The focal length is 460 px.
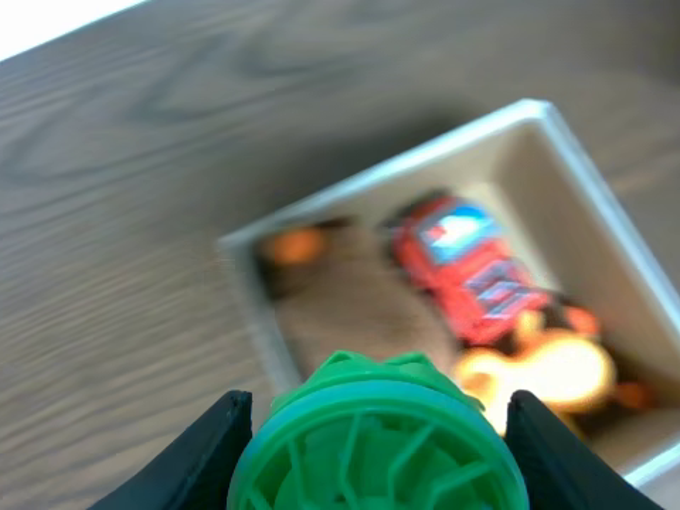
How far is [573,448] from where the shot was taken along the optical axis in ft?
0.23

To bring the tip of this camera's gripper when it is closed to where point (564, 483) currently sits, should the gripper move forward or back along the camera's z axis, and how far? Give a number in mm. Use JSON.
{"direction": "back", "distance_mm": 30}

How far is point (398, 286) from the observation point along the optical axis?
0.24m

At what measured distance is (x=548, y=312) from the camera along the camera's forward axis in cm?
29.6

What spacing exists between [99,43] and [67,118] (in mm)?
73

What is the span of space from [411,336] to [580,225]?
0.12 meters

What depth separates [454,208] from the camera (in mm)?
263

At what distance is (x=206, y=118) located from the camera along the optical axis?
1.223 ft

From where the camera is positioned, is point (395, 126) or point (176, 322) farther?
point (395, 126)

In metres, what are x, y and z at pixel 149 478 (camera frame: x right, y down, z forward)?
(-0.026, 0.030, 0.064)

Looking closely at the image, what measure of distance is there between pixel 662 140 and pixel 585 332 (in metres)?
0.19

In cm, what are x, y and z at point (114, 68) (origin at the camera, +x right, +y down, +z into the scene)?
(-18.6, -15.4, 39.0)

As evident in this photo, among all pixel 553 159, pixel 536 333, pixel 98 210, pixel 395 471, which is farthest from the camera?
pixel 98 210

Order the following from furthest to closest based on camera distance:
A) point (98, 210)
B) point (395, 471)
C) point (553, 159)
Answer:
point (98, 210) > point (553, 159) > point (395, 471)

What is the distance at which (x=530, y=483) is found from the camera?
0.260 ft

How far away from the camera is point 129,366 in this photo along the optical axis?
1.064 feet

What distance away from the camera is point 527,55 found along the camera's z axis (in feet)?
1.22

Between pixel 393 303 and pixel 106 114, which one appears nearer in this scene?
pixel 393 303

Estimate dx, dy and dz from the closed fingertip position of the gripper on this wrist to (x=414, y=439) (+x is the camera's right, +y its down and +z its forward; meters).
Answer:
(0.007, -0.004, -0.022)

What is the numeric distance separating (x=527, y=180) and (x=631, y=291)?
9.2cm

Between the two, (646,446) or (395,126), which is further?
(395,126)

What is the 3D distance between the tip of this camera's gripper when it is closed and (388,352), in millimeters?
130

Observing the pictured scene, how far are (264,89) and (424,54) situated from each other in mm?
135

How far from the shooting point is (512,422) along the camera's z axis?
0.09m

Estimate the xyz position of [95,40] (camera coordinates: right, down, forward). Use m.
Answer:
(-0.205, -0.181, 0.398)

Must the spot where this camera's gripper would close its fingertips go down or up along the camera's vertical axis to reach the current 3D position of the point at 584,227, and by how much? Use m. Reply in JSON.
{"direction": "up", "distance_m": 0.049}

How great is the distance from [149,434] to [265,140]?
0.740 feet
